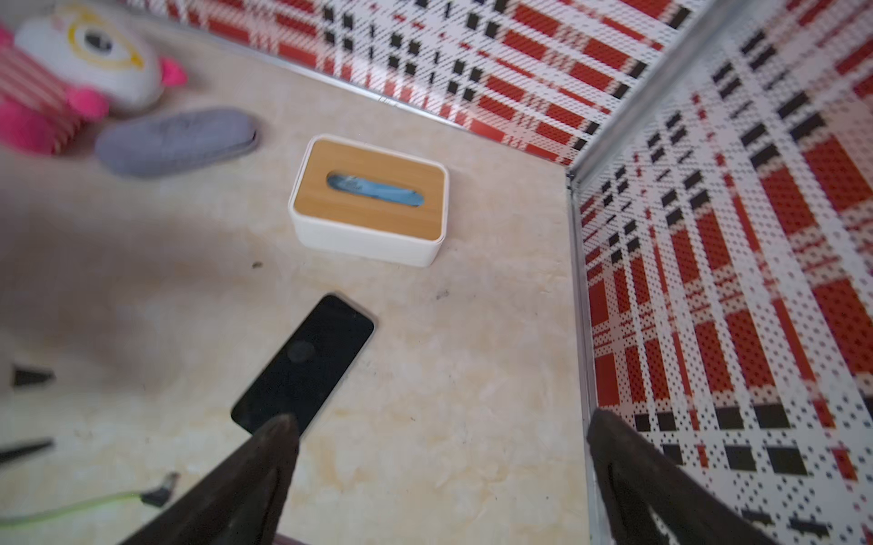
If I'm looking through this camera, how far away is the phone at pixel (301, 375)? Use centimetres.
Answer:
31.9 centimetres
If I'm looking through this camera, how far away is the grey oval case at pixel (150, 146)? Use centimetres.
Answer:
35.1 centimetres
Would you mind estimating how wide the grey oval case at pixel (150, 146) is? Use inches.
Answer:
2.5 inches
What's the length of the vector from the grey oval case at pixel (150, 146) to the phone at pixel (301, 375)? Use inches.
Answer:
12.0 inches
